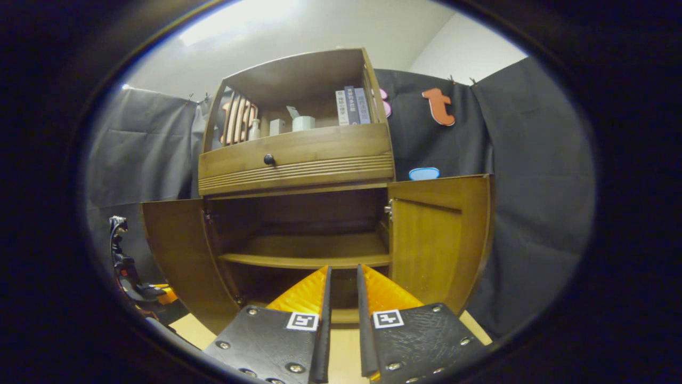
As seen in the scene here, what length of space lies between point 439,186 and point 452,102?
1052 mm

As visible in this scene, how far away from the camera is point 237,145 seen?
0.39 m

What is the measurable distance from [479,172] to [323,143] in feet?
2.74

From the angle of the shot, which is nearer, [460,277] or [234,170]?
[460,277]

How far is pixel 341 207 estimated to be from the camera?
0.77 m

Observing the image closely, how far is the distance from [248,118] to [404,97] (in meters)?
0.88

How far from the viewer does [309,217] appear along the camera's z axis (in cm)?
77.7

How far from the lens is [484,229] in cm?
9.7

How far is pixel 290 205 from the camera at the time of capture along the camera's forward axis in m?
0.78

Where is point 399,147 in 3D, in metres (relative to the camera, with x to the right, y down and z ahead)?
(0.282, -0.268, 0.771)

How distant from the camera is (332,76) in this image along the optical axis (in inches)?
23.42

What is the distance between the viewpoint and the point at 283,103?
2.592 ft

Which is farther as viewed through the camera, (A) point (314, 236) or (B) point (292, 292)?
(A) point (314, 236)

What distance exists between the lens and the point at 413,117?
2.518ft

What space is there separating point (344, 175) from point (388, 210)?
0.13m

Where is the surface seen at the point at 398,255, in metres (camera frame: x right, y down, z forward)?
(0.122, 0.144, 0.334)

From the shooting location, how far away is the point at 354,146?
369 mm

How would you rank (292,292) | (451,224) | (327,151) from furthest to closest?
1. (327,151)
2. (451,224)
3. (292,292)

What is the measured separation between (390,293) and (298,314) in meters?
0.06

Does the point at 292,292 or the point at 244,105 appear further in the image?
the point at 244,105

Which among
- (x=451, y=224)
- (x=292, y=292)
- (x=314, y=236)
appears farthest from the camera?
(x=314, y=236)

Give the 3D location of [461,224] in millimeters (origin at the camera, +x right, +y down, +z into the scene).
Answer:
(111, 30, 130)

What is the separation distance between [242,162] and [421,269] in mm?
470
